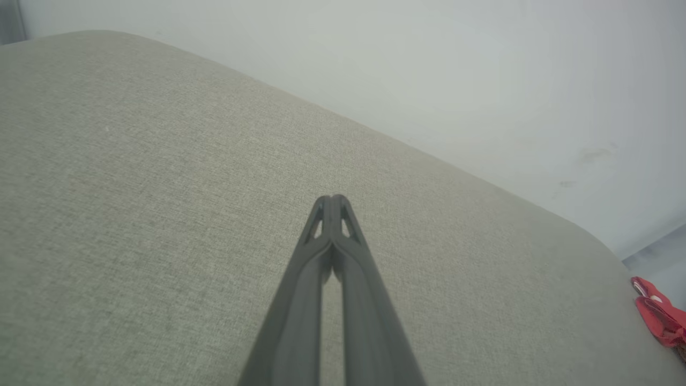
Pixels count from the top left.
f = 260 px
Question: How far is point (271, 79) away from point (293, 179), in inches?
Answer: Approximately 17.6 inches.

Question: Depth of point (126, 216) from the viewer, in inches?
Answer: Roughly 6.9 inches.

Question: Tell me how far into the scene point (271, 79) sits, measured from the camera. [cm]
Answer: Estimated at 62.4 centimetres.

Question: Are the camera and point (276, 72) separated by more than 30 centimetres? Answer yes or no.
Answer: Yes.

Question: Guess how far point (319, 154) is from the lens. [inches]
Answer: Maybe 12.6 inches.

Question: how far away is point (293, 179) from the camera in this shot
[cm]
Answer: 26.8 centimetres, roughly.

